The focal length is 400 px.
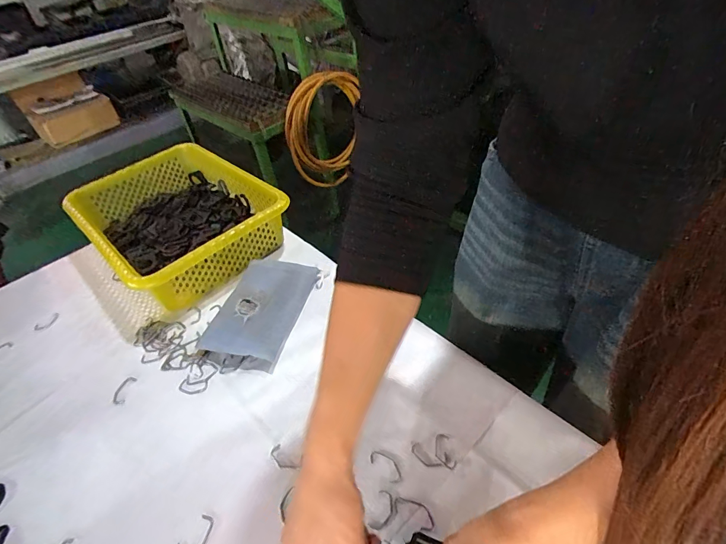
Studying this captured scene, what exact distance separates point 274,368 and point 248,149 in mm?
1672

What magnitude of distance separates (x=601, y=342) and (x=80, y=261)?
0.791m

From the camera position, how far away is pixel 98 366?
0.524 metres

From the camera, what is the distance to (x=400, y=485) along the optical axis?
386 millimetres

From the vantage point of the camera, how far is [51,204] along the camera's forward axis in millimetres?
1715

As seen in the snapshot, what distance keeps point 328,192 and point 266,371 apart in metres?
1.182

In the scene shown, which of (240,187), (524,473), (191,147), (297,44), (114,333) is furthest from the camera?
(297,44)

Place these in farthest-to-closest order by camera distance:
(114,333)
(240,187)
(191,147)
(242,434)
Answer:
(191,147) → (240,187) → (114,333) → (242,434)

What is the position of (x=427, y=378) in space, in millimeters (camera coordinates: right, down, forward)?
(74, 123, 459)

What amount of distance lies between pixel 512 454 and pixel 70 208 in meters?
0.735

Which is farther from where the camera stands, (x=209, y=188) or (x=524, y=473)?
(x=209, y=188)

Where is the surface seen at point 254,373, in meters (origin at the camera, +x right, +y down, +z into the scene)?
(-0.136, 0.126, 0.496)

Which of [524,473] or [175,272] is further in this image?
[175,272]

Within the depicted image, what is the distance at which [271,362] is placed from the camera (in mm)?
500

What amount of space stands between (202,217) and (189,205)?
0.053m

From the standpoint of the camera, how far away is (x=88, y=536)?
0.379m

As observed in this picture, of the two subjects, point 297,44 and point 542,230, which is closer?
point 542,230

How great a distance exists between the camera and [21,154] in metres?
2.121

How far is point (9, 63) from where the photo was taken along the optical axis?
1.778 meters

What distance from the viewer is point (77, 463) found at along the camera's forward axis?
433mm

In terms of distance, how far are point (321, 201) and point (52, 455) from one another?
4.055ft

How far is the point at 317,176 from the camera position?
5.009ft

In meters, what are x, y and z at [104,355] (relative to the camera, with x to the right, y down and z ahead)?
(-0.350, 0.113, 0.536)
